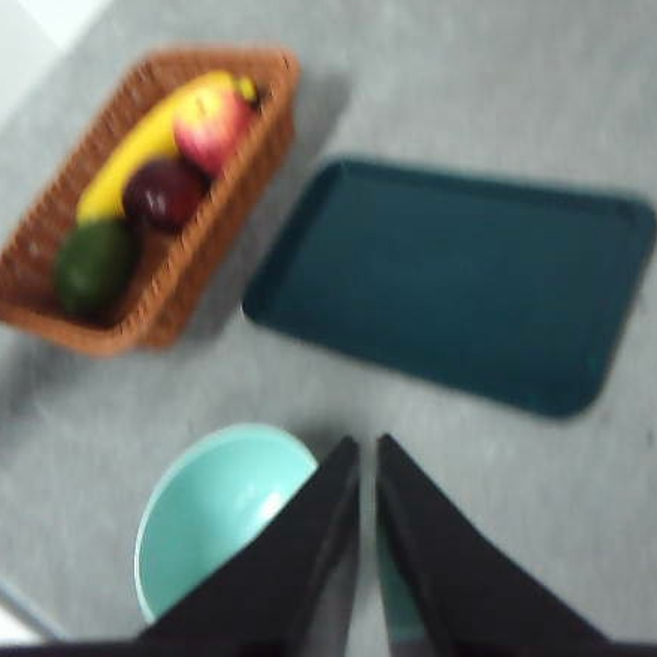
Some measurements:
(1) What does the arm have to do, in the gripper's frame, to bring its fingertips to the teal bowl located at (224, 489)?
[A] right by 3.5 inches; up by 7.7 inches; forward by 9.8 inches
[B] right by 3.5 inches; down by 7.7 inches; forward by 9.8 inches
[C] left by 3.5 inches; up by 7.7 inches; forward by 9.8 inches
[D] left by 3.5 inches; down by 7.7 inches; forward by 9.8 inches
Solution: [D]
